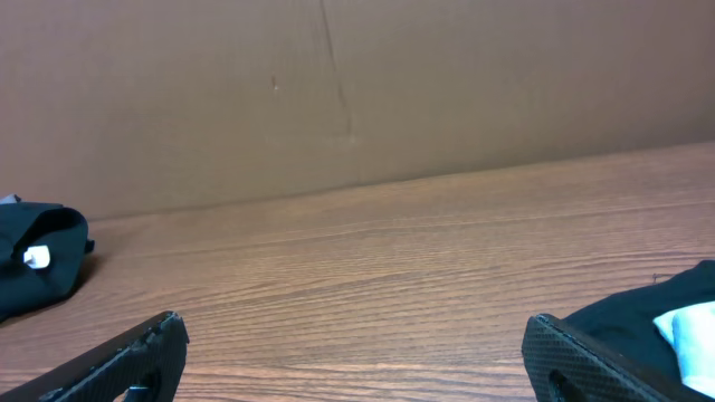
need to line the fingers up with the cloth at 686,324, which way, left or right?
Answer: right
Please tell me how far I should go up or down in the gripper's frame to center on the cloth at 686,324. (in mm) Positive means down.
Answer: 114
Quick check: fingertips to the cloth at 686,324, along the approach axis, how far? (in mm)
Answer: 124
